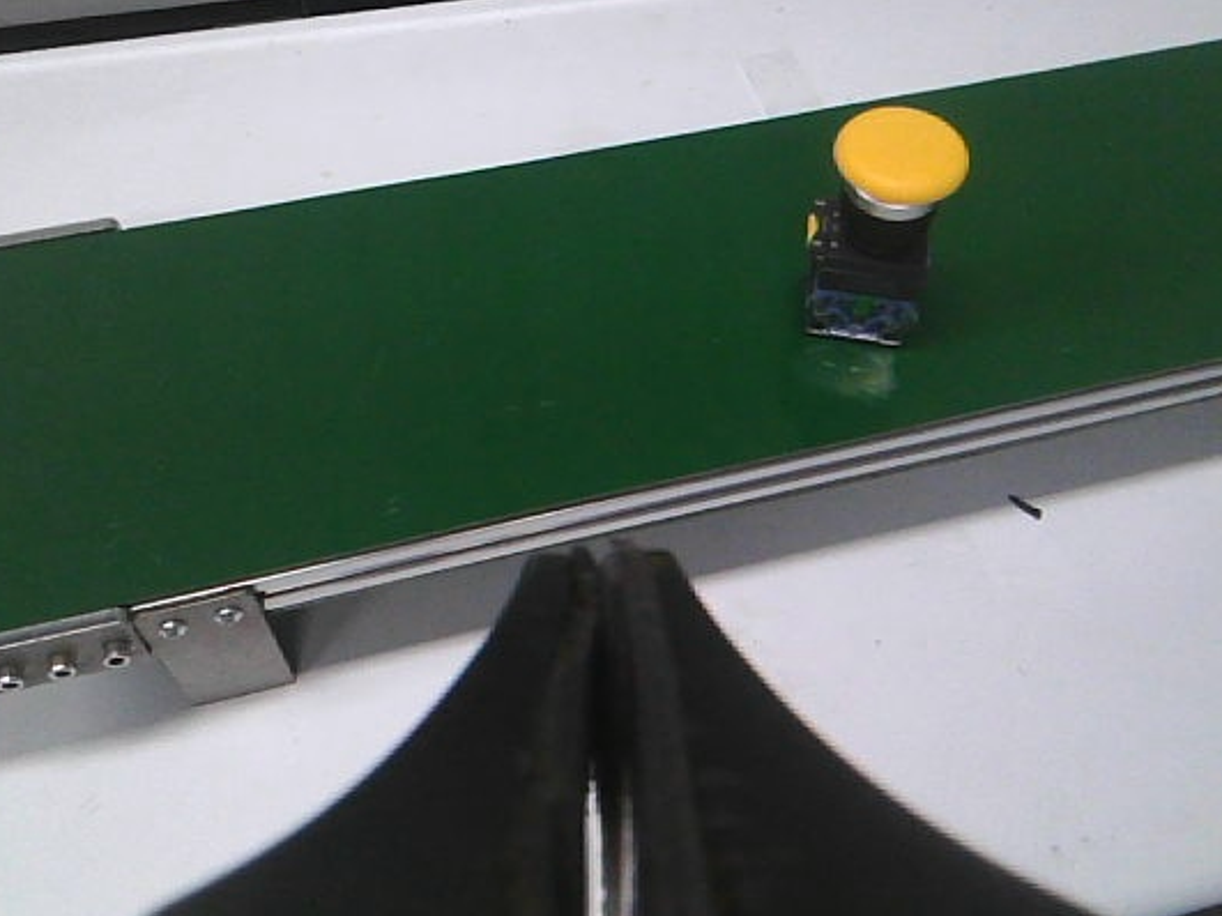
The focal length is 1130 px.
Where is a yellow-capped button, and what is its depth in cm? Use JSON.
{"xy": [905, 155], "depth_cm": 32.5}
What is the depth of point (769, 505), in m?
0.424
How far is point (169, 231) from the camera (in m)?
0.404
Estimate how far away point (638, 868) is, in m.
0.073
